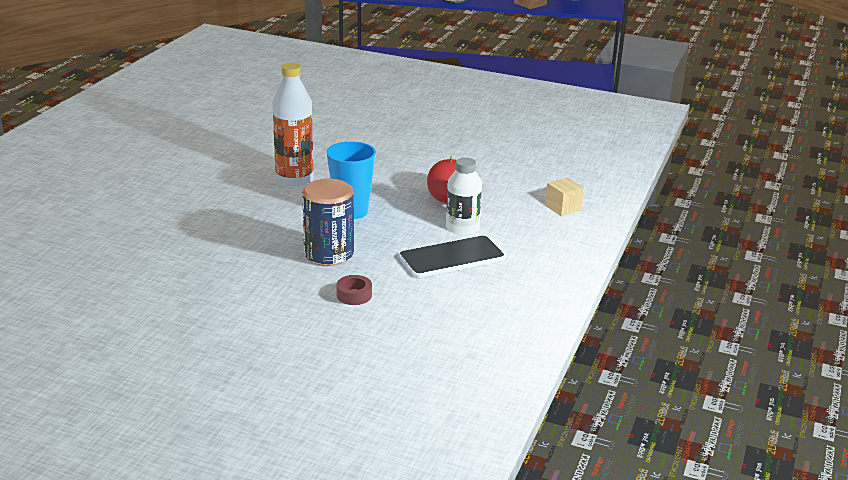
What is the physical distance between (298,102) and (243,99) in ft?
1.358

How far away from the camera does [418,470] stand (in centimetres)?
123.4

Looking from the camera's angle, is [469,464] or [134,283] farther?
[134,283]

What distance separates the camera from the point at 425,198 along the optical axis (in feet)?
5.927

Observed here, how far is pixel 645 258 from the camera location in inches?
115.71

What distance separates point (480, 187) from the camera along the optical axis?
1.680 meters

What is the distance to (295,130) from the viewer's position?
1.781 meters

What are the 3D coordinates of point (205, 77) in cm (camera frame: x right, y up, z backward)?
(-44.5, 33.1, -223.9)

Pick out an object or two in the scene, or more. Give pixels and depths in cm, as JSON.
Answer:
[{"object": "bottle", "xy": [293, 129], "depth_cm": 178.0}]

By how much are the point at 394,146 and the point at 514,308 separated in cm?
55.1

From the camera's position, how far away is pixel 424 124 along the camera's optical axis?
206.7 cm

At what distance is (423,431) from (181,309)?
412 mm

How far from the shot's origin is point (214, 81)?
2.222 m

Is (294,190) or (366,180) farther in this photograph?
(294,190)

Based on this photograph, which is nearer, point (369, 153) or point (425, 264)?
point (425, 264)

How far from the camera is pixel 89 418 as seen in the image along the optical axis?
1.296 metres

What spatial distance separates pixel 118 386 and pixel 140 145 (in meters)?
0.705

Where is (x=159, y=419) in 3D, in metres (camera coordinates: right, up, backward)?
(-0.313, -0.212, -1.298)
